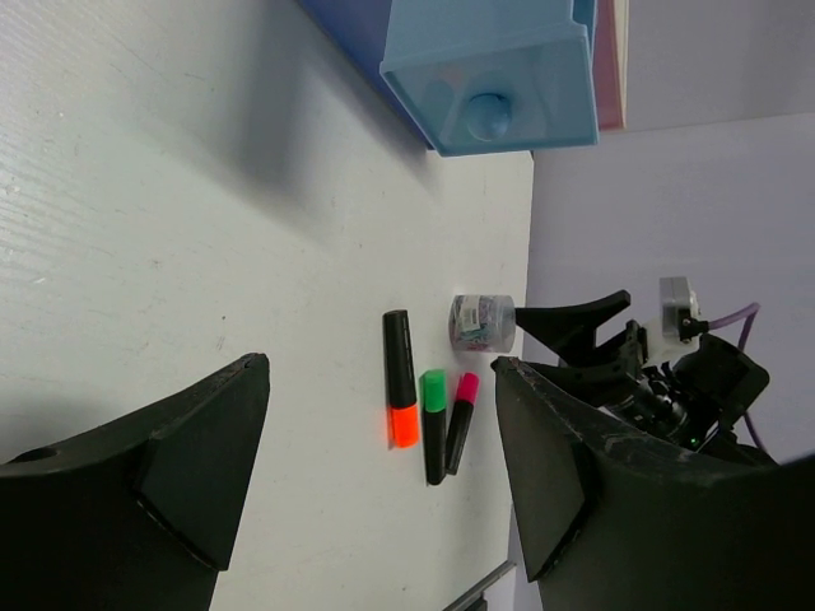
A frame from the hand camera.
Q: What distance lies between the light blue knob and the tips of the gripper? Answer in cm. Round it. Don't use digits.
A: twelve centimetres
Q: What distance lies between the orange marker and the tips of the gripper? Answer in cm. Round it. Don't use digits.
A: twenty-four centimetres
